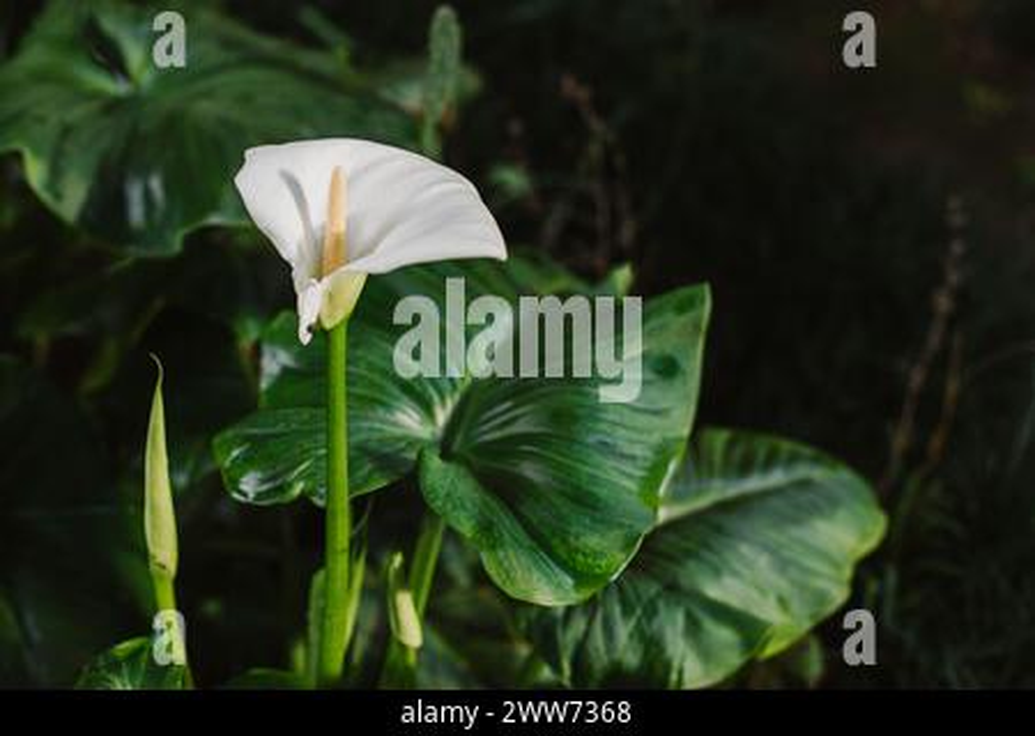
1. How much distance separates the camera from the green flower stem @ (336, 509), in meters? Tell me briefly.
Estimated at 1.092 metres.
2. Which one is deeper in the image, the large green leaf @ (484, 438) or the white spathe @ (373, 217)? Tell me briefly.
The farther one is the large green leaf.
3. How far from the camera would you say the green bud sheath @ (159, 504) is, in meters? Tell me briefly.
Roughly 1.087 metres from the viewpoint.
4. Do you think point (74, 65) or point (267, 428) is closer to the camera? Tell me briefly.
Pretty sure it's point (267, 428).
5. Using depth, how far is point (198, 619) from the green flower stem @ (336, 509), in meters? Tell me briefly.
About 0.444 metres.
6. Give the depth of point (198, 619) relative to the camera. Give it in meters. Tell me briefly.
Point (198, 619) sits about 1.504 metres away.
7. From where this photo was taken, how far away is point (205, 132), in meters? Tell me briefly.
1.354 metres, roughly.
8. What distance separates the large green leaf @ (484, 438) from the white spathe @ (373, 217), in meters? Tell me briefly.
Looks like 0.202 metres.
